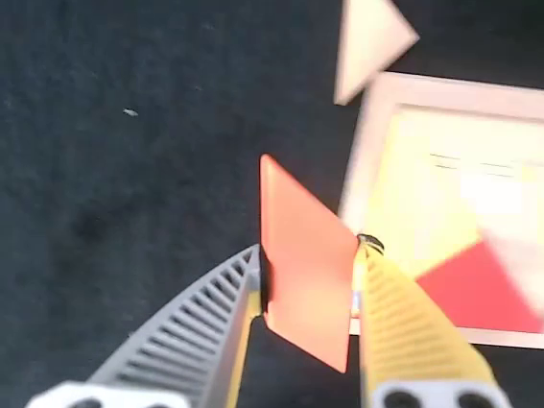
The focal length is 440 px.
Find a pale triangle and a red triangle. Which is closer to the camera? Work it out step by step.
Pale triangle: at (369, 30), depth ≈ 15.4 cm
Red triangle: at (475, 289), depth ≈ 19.6 cm
Depths: 15.4 < 19.6
Closer to the camera: pale triangle
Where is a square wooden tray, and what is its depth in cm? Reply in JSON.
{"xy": [384, 91], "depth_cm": 16.2}
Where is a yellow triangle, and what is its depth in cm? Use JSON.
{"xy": [434, 237], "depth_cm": 18.6}
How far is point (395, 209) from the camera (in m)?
0.182
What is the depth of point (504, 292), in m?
0.197
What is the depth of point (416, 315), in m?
0.099
